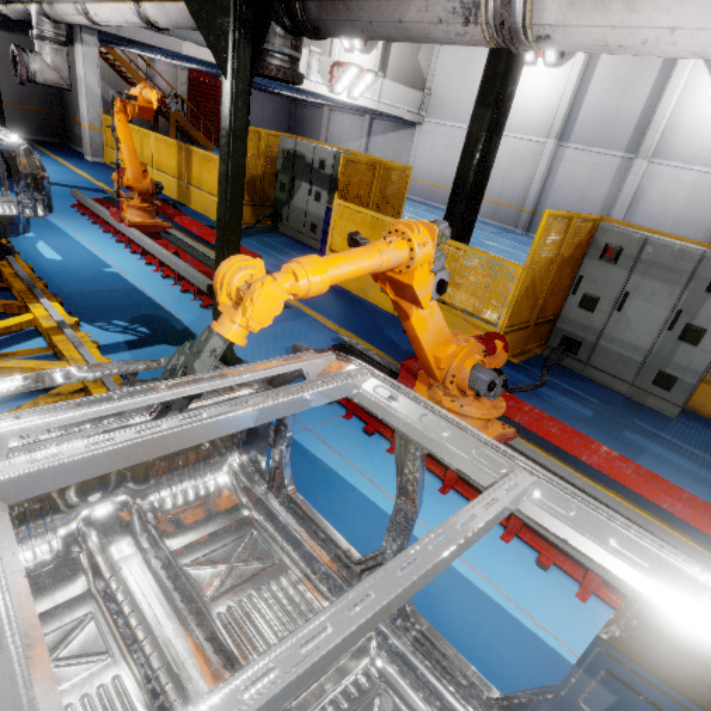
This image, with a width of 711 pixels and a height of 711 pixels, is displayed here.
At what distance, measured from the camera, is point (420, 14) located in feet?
9.89

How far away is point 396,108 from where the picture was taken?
24109 mm

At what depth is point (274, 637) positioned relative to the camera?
2.18m

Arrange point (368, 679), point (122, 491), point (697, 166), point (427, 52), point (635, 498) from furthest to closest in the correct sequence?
point (427, 52) → point (697, 166) → point (635, 498) → point (122, 491) → point (368, 679)

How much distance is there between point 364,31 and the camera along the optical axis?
11.4ft

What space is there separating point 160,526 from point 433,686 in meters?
1.71

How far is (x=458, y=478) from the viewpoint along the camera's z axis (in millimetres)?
3916

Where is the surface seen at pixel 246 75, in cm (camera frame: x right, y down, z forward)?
(-95, -243, 413)

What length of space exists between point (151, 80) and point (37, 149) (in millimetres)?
13237

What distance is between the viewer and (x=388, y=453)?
4.30m

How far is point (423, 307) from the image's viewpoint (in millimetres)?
2689

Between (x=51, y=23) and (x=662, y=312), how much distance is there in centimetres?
1109

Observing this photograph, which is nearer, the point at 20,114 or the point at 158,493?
the point at 158,493

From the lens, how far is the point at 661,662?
4.19 feet

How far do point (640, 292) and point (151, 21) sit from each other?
7183 mm

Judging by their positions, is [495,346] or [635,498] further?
[635,498]

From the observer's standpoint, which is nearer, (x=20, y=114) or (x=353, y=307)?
(x=353, y=307)

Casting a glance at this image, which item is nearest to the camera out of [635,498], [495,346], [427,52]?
[495,346]

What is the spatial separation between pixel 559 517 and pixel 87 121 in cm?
1906

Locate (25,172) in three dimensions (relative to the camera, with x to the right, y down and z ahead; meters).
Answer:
(-3.55, -1.95, 5.09)

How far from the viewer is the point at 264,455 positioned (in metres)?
2.83

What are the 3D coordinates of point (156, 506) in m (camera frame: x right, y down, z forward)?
(-1.19, 0.91, 2.66)

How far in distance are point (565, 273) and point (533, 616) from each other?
18.9 ft
